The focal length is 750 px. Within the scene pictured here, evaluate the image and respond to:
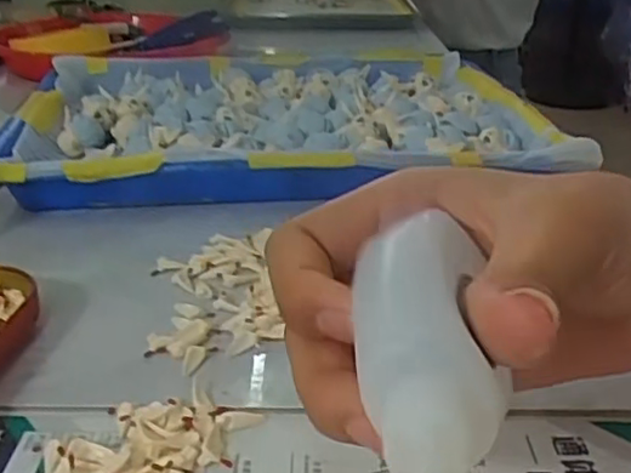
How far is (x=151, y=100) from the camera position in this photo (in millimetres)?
531

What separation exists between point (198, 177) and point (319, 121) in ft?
0.357

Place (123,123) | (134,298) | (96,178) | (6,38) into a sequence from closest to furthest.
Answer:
(134,298) < (96,178) < (123,123) < (6,38)

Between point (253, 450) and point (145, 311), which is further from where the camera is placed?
point (145, 311)

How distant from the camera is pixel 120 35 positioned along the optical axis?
0.747 meters

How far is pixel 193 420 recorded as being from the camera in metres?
0.246

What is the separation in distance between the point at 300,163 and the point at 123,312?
12.9 cm

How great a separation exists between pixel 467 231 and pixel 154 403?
127 mm

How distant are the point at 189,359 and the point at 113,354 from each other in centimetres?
3.1

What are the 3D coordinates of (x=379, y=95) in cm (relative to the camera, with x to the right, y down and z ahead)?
(4.6, -10.1, 54.0)

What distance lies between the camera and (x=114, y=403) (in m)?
0.259

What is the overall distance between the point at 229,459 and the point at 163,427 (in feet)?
0.079

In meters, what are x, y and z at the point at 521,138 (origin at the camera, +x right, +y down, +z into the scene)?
(0.128, -0.061, 0.466)

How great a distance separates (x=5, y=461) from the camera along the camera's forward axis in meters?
0.238

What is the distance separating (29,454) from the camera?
0.782 ft

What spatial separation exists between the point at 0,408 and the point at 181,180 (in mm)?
166

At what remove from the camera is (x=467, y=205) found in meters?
0.194

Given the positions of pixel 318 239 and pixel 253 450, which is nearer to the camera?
pixel 318 239

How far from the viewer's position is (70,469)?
8.83 inches

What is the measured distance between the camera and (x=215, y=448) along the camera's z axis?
238 mm

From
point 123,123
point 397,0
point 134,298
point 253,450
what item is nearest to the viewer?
point 253,450

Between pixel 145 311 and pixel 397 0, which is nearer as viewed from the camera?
pixel 145 311

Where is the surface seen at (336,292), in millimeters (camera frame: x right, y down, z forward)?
(5, 13, 173)
